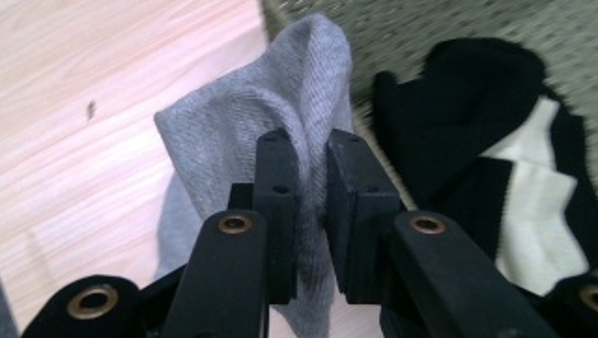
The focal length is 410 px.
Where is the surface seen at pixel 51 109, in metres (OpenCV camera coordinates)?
(-0.199, -0.048, 0.315)

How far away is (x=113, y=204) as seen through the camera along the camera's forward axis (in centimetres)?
29.6

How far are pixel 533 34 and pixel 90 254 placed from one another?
1.239 ft

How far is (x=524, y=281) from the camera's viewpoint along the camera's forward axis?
0.834 feet

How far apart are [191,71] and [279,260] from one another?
271 millimetres

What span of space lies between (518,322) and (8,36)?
1.360 ft

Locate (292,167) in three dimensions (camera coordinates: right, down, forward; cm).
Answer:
(-0.2, 0.0, 9.7)

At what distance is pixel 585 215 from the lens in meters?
0.263

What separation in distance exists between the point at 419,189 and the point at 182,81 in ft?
0.654

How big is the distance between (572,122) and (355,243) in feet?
0.920

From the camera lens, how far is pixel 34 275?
0.931 ft

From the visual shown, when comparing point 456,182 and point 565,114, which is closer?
point 456,182

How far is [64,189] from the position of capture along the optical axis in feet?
0.981

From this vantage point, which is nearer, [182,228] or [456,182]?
[456,182]

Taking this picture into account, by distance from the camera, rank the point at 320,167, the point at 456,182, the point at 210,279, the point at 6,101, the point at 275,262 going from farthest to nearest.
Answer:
the point at 6,101 → the point at 456,182 → the point at 320,167 → the point at 275,262 → the point at 210,279

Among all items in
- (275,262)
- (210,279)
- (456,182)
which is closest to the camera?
(210,279)

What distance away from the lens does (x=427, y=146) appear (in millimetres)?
259

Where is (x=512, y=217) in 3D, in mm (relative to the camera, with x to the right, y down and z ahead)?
(129, 29, 251)

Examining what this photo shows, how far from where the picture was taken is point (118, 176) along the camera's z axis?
302 millimetres

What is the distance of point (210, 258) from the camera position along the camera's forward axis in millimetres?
67

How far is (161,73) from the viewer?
1.059 feet

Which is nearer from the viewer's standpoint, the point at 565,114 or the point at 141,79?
the point at 565,114

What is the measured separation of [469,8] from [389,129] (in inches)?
5.77
